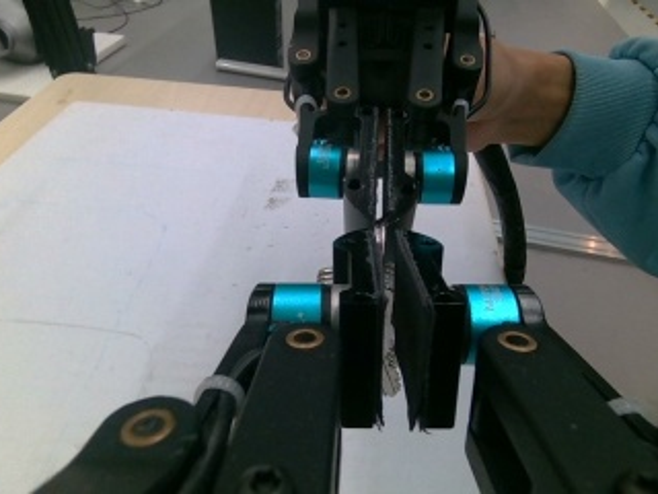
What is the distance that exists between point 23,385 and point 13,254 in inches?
5.31

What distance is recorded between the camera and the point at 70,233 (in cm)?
40.1

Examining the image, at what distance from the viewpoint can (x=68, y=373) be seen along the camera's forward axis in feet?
1.006

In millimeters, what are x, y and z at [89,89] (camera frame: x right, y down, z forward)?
(-333, -219, 626)

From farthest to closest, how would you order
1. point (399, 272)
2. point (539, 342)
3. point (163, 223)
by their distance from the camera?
point (163, 223), point (399, 272), point (539, 342)

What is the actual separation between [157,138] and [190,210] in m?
0.139

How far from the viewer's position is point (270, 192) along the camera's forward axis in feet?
1.496

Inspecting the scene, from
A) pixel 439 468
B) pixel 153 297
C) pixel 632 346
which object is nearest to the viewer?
pixel 439 468

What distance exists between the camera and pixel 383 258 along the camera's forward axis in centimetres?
10.7

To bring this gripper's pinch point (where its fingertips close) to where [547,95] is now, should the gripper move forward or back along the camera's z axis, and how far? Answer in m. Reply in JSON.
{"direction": "forward", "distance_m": 0.116}

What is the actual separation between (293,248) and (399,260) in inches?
12.18

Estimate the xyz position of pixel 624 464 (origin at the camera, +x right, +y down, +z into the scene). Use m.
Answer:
(0.032, 0.023, 0.047)

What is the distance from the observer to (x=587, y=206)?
0.285 metres

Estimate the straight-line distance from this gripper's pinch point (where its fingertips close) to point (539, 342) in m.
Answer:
0.049

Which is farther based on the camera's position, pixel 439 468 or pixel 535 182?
pixel 535 182

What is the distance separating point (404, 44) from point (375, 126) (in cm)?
3.6

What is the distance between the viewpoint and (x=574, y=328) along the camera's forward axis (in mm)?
1219

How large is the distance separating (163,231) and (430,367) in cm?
36.9

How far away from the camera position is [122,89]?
629 millimetres

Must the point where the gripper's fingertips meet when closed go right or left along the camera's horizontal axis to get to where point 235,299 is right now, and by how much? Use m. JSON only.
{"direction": "left", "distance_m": 0.087}

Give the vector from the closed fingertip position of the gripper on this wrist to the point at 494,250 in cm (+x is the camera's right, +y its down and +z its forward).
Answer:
(14.5, -0.5, 30.6)

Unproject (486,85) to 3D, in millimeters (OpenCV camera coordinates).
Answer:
(73, -75, 204)

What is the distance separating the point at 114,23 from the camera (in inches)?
95.82

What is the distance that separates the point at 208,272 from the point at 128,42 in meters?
2.354

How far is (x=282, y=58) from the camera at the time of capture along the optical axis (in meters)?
2.042

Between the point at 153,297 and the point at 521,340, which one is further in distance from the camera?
the point at 153,297
